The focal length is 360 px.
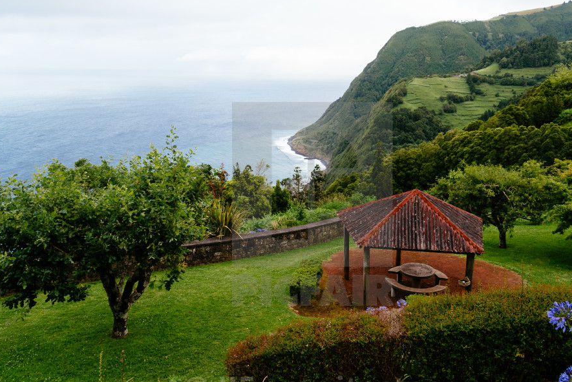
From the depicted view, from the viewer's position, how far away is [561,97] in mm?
38088

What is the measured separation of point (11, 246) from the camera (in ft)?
18.2

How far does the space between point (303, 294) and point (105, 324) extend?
3917 millimetres

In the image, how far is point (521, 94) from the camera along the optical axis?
64921 millimetres

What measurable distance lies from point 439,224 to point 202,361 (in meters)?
5.35

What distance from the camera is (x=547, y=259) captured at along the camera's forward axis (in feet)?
35.5

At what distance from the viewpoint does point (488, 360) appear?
4.07m

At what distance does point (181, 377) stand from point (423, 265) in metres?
5.85

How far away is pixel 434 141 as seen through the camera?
40.0 metres

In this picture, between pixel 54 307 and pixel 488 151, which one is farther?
pixel 488 151

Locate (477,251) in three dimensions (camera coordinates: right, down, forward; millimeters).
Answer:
(3959, 1240, 7317)

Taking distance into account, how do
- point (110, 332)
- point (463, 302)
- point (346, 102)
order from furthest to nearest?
point (346, 102)
point (110, 332)
point (463, 302)

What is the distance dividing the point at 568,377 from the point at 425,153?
1321 inches

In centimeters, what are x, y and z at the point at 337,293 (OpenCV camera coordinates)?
(123, 242, 867)

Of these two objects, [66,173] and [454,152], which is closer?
[66,173]

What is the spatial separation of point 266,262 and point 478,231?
5836 mm

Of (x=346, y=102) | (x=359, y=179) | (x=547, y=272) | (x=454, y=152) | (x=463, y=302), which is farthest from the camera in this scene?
(x=346, y=102)

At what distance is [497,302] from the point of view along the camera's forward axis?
4.31 metres

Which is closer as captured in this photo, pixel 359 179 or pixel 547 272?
pixel 547 272

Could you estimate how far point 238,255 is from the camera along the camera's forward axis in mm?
11288

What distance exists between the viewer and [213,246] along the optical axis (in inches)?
430

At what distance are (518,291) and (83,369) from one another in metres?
6.29

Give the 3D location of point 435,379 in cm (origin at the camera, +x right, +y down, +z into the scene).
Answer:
(175, 218, 422)
